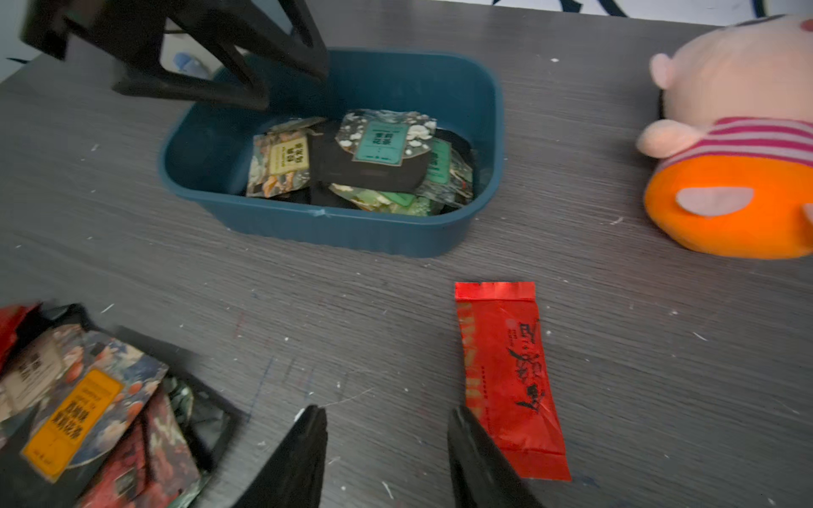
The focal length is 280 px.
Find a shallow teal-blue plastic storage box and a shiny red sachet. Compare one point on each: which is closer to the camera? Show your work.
Shallow teal-blue plastic storage box: pixel (335, 233), depth ~ 20.1 cm
Shiny red sachet: pixel (505, 374), depth ~ 17.3 cm
Depths: 17.3 < 20.1
Answer: shiny red sachet
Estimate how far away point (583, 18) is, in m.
0.37
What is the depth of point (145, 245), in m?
0.25
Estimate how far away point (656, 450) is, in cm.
15.9
